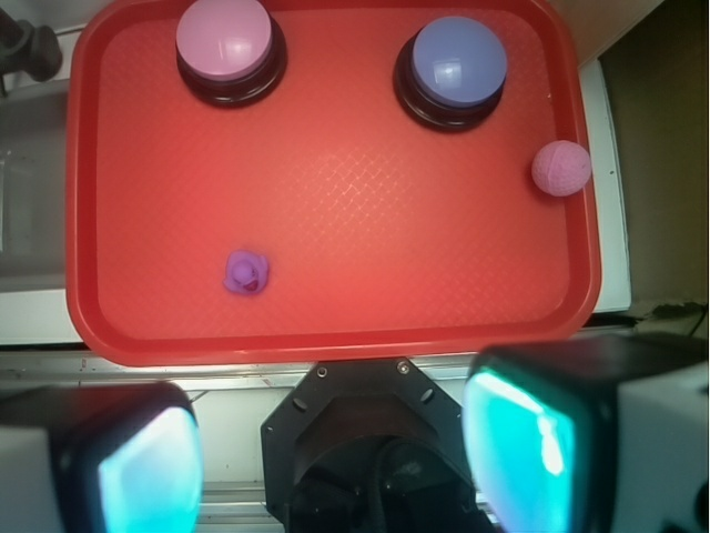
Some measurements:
What's the depth of point (66, 211) in this frame?
[a] 26.4 centimetres
[b] 43.0 centimetres
Answer: a
Please report the distance between the lens and the button at (452, 68).
[a] 47.8 centimetres
[b] 25.9 centimetres
[c] 14.0 centimetres
[d] 7.6 centimetres
Answer: b
Less than 20 centimetres from the camera: is that where the duck at (246, 274) is?
[a] Yes
[b] No
Answer: b
What's the distance to point (580, 167) from the camera position?
[a] 44.0 centimetres
[b] 25.6 centimetres
Answer: b
What distance separates the duck at (246, 274) from the button at (452, 68)?
[a] 10.6 centimetres
[b] 21.0 centimetres
[c] 29.5 centimetres
[d] 14.9 centimetres
Answer: b
Could you tell me how far apart point (306, 331) and point (69, 241) really are?
[a] 36.8 centimetres
[b] 70.9 centimetres
[c] 19.1 centimetres
[d] 136.7 centimetres
Answer: c
What's the depth of point (306, 331) in this frame?
[a] 49.7 centimetres
[b] 28.0 centimetres
[c] 15.8 centimetres
[d] 8.9 centimetres
Answer: b
Please report the distance between the lens and point (465, 319).
[a] 16.9 centimetres
[b] 28.3 centimetres
Answer: b
